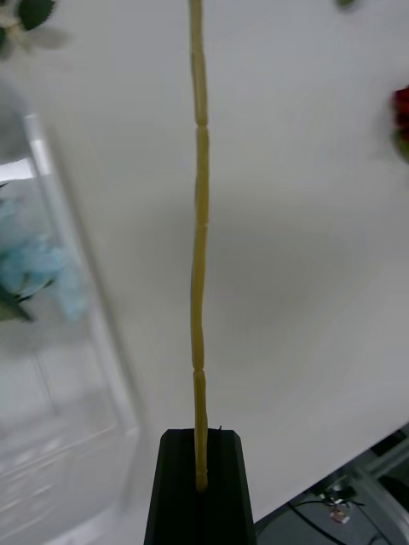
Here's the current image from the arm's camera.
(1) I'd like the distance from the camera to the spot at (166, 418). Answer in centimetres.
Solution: It's 36.9 centimetres away.
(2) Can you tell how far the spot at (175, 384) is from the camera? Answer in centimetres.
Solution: Roughly 37.3 centimetres.
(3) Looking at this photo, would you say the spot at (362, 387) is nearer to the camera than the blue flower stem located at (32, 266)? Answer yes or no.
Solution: no
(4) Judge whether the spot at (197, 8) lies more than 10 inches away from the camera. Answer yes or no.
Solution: yes
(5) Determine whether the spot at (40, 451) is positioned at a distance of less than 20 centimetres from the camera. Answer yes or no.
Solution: no
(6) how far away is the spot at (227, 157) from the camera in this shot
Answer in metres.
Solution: Its depth is about 0.405 metres.
